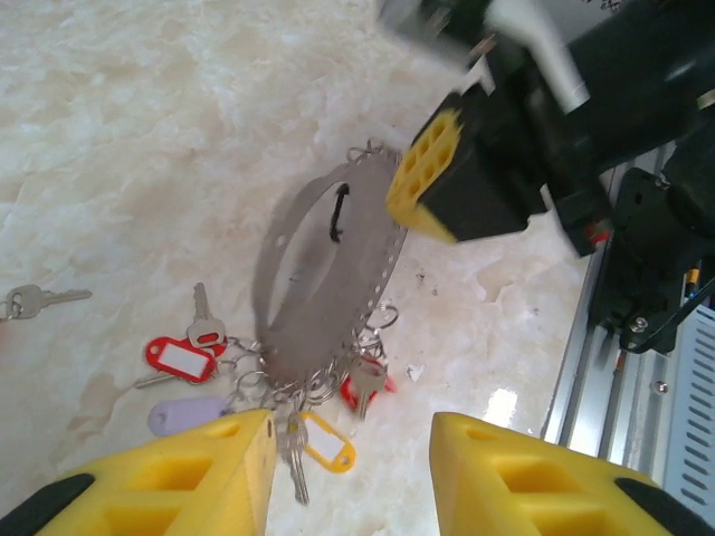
Q: Going straight to the yellow tag at pixel (329, 447) from the red-tagged key at pixel (172, 356), does the wrist move toward the image's left or right side?
A: right
Q: Suppose the red-tagged key at pixel (172, 356) moved straight down the image without any sideways drift. Would it end up in the left half of the frame?
A: yes
Q: Calling sorted(objects, key=lambda o: o.y) on pixel coordinates with y pointing down, which is first, the red-tagged key at pixel (172, 356) or the yellow tag at pixel (329, 447)?
A: the red-tagged key
